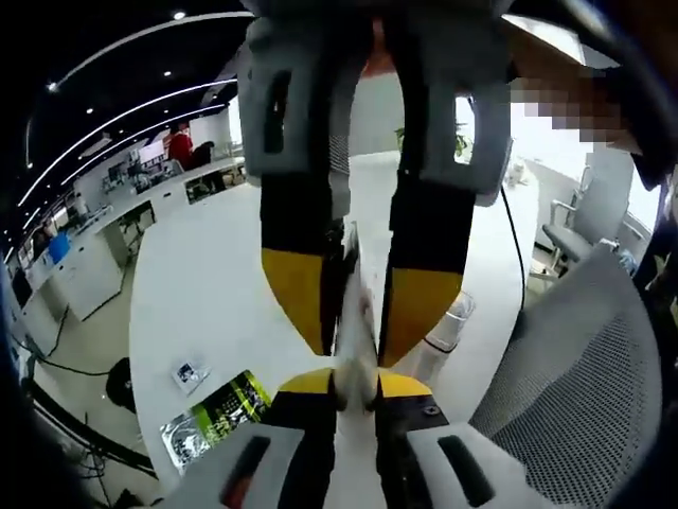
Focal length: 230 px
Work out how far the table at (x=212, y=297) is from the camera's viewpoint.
~333 mm
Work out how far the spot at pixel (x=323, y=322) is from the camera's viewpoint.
~76 mm
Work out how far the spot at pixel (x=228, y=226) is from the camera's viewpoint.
~563 mm
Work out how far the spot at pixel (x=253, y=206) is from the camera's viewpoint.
~674 mm
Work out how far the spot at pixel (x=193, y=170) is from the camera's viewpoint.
~2395 mm
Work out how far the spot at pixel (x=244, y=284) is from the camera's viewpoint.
~358 mm
